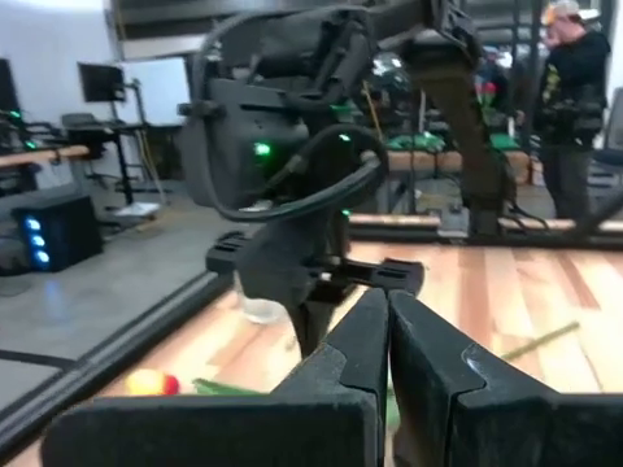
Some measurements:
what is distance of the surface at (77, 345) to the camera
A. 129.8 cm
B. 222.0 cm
B.
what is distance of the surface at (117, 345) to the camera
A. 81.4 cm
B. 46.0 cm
B.
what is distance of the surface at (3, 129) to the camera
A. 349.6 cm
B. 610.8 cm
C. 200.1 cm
A.
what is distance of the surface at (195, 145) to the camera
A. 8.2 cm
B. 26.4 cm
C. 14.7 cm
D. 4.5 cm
B.
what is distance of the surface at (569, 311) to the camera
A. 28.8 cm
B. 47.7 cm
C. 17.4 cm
B.
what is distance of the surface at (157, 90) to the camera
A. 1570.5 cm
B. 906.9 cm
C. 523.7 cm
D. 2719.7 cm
C.
